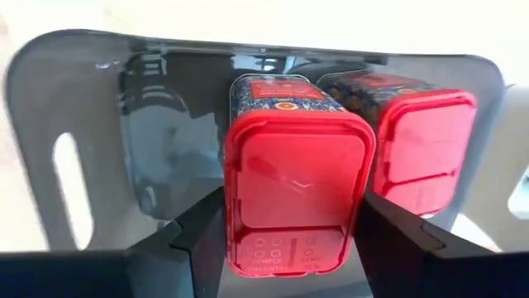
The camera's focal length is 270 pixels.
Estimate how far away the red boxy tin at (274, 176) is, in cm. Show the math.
Real size: about 4.3 cm
Opposite edges: (224, 175), (366, 178)
Size in pixels = sqrt((366 - 224)^2 + (178 - 175)^2) = 142 px
Depth = focal length * real size / size in pixels = 270 * 4.3 / 142 = 8.2 cm
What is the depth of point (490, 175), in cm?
25.9
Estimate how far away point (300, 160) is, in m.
0.077
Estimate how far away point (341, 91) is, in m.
0.154
